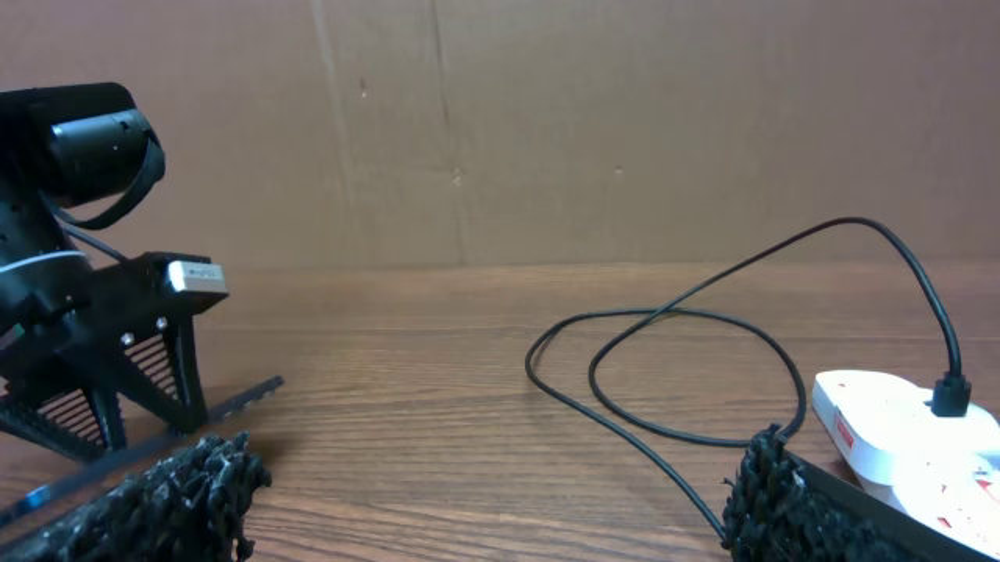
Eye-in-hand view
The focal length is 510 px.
Relative to the jaws, the side-to-side position of the plug is 23 centimeters to the right.
Depth-wise, along the approach, the plug lies in front of the fingers by 14 centimeters.
